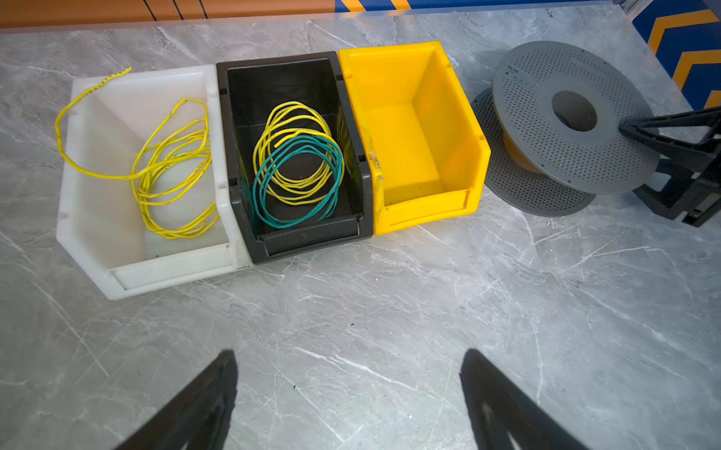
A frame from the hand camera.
Aligning the claw with the grey spool at 584,155 in the gripper's own frame takes 0.25m to the right and 0.03m up.
Only counting the approach direction, the black plastic bin at 256,83 is forward of the fingertip plane by 0.24m.
Getting the TCP in line with the black plastic bin at 256,83 takes 0.10m to the left and 0.09m up.
Looking down the gripper's axis, the fingertips are behind the grey spool at 584,155 by 0.21m.
